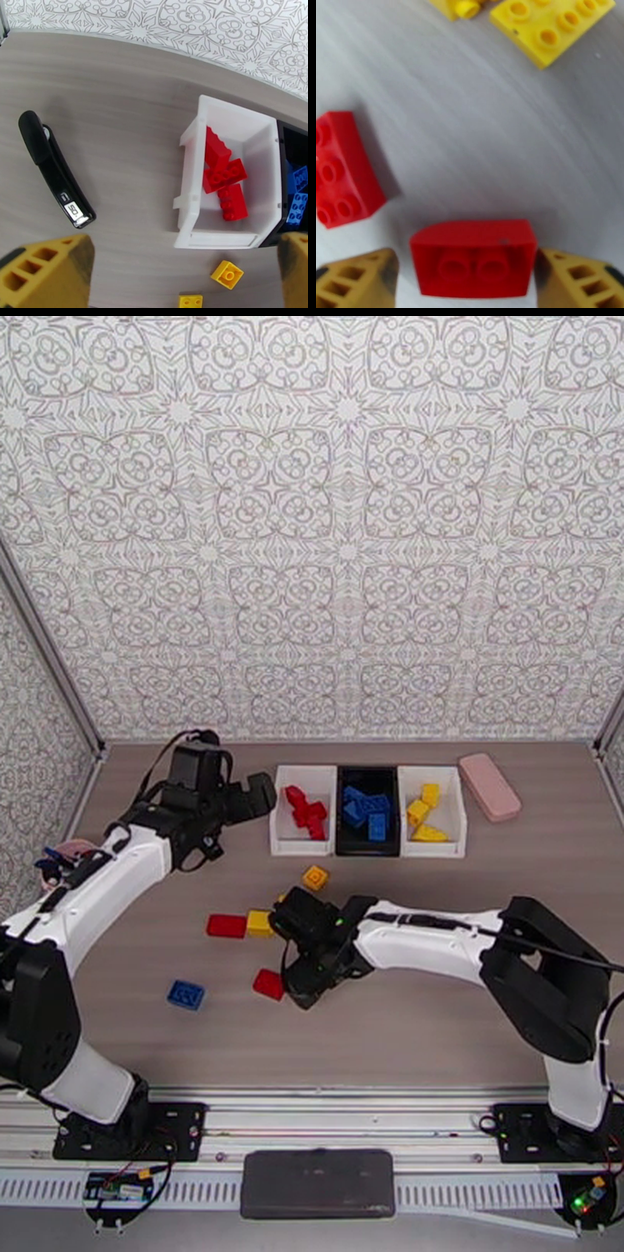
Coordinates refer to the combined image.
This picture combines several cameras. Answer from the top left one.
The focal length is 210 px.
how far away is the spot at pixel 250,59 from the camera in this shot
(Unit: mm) 373 mm.
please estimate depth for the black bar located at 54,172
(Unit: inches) 8.4 in.
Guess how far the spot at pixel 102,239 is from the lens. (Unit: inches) 9.7 in.
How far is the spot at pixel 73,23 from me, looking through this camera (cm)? 33.9 cm.
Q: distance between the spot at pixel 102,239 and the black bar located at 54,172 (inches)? 4.0 in.
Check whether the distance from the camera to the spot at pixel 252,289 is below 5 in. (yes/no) No.
